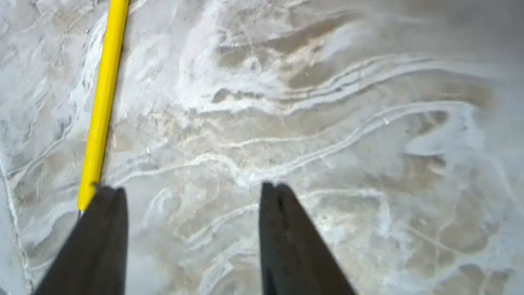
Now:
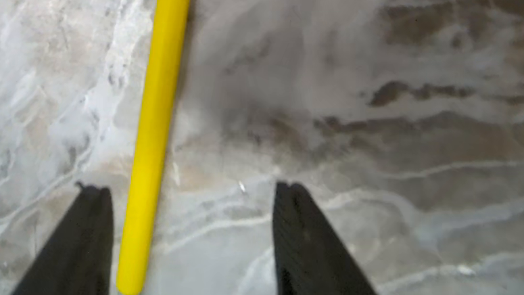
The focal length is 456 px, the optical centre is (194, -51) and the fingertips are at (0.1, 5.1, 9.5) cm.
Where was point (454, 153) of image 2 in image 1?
[255, 132]
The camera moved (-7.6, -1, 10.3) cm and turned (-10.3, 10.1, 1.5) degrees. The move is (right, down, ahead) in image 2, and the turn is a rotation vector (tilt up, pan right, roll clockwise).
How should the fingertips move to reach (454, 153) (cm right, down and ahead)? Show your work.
In image 1: (255, 132)
Lens distortion: small
With the camera's turn undone = (255, 132) rotated by (10.3, -10.1, -1.5) degrees = (176, 41)
Disparity in x = 176 - 454 = -278 px
Pixels from centre = 176 - 194 = -18 px
Depth = (focal length × move right - pixels from centre × move ahead) / disparity = (456 × (-7.6) - (-18) × 10.3) / (-278) = (-3465.6 - (-185.4)) / (-278) = -3280.2 / (-278) = 11.8 cm
Right of the camera ≈ 6.7 cm
Down from the camera ≈ 4.9 cm
Offset = (right, down, depth) - fingertips = (6.7, 4.9, 11.8) - (0.1, 5.1, 9.5) = (6.6, -0.2, 2.3) cm
Would closing now pinch that exact spot? no
